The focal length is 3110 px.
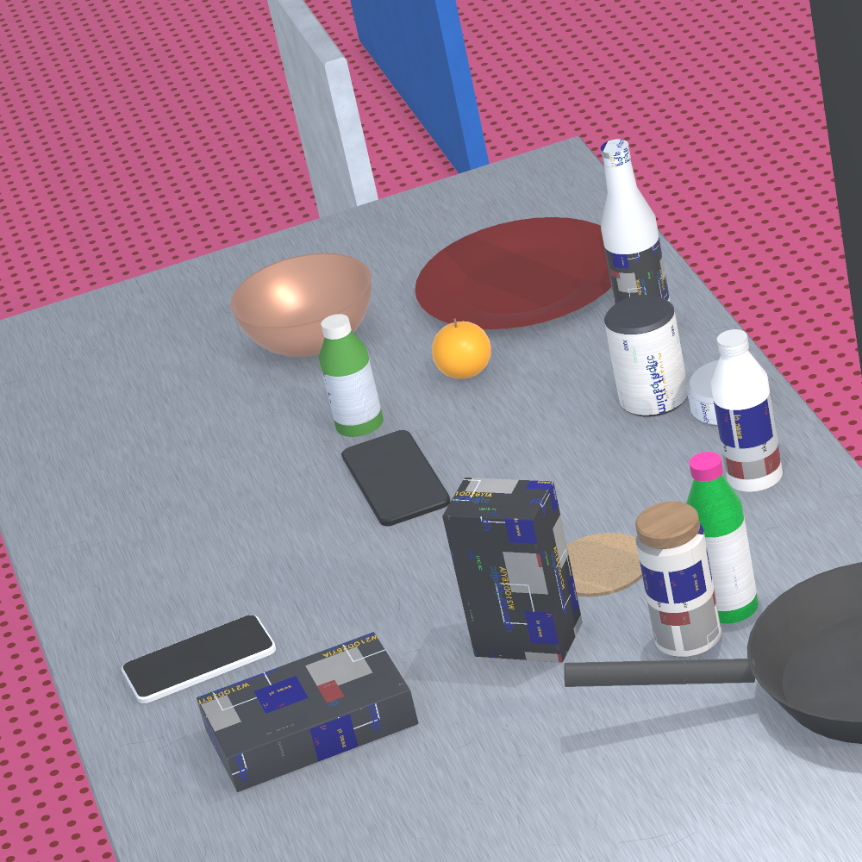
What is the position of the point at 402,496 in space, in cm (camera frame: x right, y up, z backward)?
(-2.9, -6.7, -322.1)

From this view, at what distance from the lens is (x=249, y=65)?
6443 millimetres

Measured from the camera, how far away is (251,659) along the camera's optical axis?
119.54 inches

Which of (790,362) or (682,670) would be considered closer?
(682,670)

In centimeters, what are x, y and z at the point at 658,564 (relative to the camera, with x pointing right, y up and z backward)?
(20.9, -12.2, -285.1)

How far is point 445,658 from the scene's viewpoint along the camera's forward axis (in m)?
2.98

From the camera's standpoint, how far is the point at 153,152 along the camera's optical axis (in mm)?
6190

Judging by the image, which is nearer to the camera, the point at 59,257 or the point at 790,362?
the point at 790,362

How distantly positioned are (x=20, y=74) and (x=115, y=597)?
3.61 m

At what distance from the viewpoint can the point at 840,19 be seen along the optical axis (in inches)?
148.38

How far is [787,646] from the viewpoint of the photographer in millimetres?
2878

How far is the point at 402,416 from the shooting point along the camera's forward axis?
11.048ft

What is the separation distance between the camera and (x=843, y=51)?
12.450 feet

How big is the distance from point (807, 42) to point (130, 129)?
1.37 m

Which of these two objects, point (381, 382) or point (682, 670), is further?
point (381, 382)

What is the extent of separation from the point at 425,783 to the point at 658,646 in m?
0.26

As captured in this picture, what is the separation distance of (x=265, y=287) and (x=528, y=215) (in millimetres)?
342
